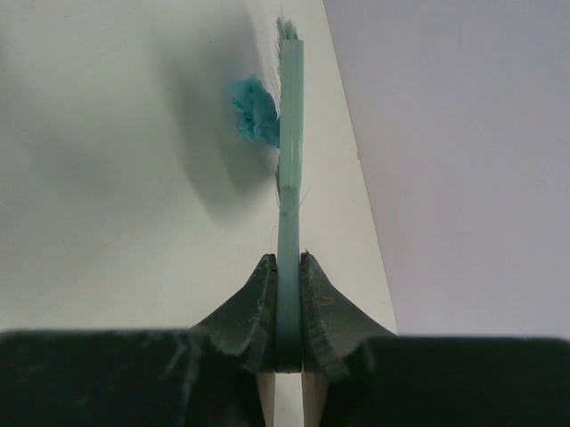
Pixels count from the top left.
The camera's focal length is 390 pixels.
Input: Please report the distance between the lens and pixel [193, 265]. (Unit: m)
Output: Roughly 0.251 m.
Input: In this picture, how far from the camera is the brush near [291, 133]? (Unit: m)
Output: About 0.130 m from the camera.
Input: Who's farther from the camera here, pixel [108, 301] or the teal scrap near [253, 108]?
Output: I think the teal scrap near [253, 108].
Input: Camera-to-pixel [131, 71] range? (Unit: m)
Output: That's 0.200 m.
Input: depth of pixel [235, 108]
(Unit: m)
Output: I'd say 0.260 m.
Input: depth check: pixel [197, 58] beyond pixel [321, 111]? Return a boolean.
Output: false
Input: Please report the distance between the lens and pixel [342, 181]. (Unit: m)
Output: It's roughly 0.388 m from the lens.
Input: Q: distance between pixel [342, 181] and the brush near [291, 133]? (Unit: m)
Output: I'd say 0.264 m.
